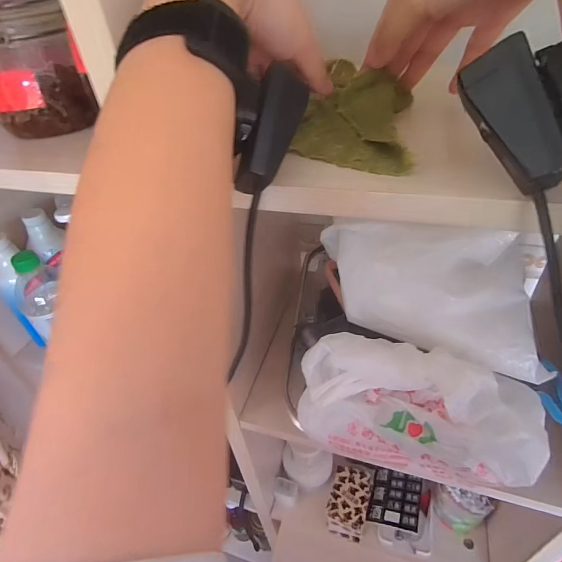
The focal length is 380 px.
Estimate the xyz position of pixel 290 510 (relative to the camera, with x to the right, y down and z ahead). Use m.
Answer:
(0.017, 0.400, 0.656)

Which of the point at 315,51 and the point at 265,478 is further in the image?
the point at 265,478

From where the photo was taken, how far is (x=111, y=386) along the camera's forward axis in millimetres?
121

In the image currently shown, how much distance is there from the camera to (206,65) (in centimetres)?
16.6

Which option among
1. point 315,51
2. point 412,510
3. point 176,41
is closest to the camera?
point 176,41

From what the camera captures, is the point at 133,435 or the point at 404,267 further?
the point at 404,267

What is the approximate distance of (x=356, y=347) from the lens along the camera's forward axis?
0.317m

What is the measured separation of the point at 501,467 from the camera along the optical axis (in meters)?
0.283

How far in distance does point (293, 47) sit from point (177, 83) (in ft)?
0.436

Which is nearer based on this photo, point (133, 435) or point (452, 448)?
point (133, 435)

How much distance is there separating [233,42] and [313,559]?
0.762 m

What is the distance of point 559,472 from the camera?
0.380 meters

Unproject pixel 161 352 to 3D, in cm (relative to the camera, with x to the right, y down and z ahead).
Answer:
(-4.4, 2.6, 13.5)

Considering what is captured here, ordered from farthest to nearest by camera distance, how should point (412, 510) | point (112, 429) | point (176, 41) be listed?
1. point (412, 510)
2. point (176, 41)
3. point (112, 429)

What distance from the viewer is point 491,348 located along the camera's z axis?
30.3 centimetres

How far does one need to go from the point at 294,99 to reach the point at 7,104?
263 millimetres

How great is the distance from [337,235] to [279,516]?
0.543 m

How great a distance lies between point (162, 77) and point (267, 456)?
647 millimetres

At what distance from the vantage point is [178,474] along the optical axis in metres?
0.136

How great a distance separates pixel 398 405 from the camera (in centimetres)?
31.3

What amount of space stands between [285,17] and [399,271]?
195 millimetres

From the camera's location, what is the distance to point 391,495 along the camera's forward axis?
64.1cm

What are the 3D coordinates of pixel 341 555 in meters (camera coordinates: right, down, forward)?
(0.103, 0.467, 0.642)
